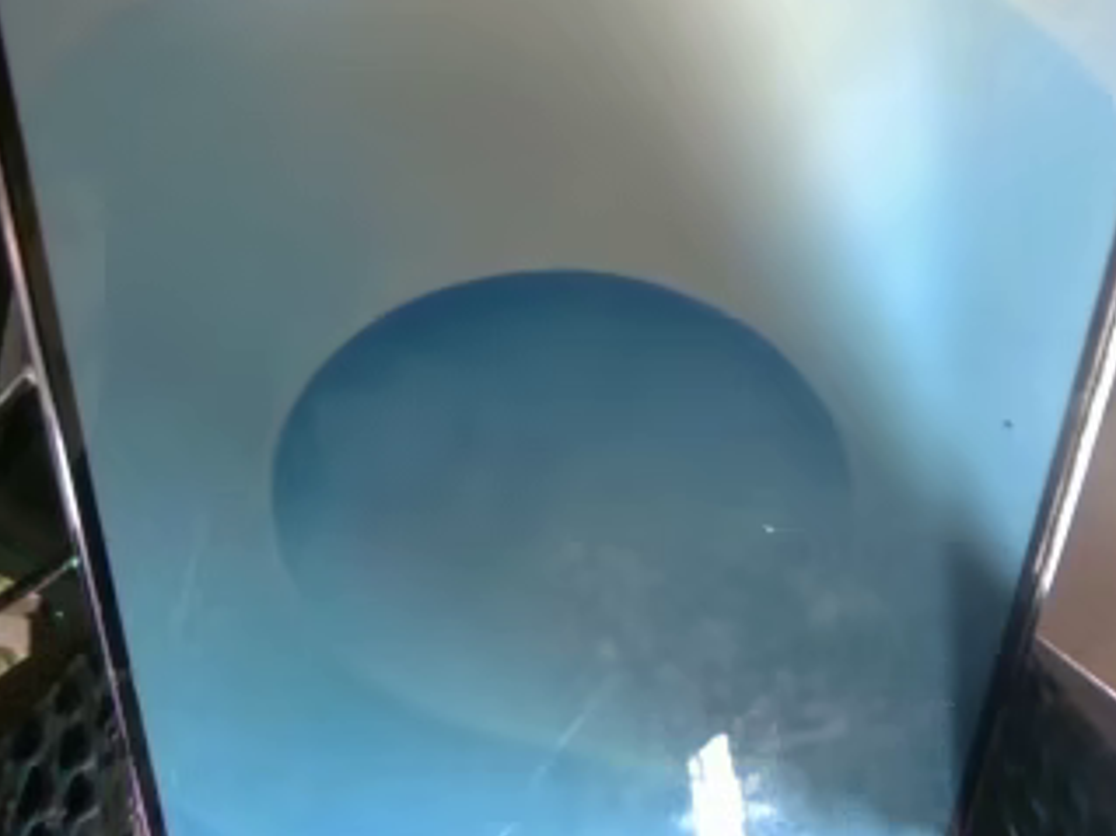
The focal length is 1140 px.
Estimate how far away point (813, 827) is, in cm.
9.1
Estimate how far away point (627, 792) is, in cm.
9.0
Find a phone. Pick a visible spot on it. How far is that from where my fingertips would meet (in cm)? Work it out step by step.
Where the fingertips would meet: at (543, 681), depth ≈ 9.5 cm
Phone: at (589, 155), depth ≈ 6.7 cm
Ahead = object depth - fingertip depth = 6.7 - 9.5 = -2.8 cm
Right of the fingertips ≈ 0.3 cm
Down from the fingertips ≈ -4.1 cm
Total distance = √(ahead² + right² + down²) = √((-2.8)² + 0.3² + (-4.1)²) = 5.0 cm
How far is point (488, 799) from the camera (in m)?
0.090
